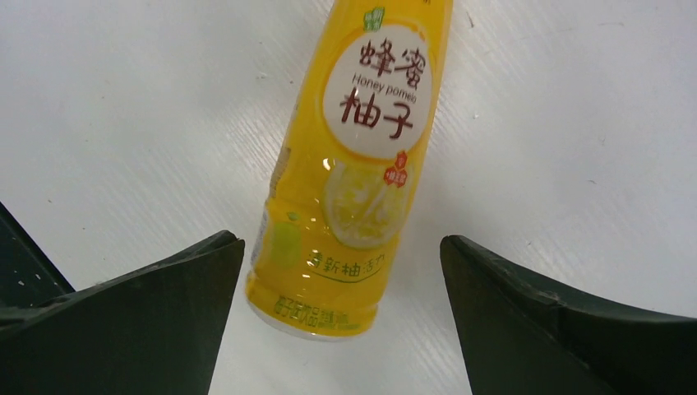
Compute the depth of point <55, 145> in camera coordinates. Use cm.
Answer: 22.7
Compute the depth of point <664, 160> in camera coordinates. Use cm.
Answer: 18.5
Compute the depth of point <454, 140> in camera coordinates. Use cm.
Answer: 19.7
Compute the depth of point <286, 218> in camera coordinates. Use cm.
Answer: 14.1
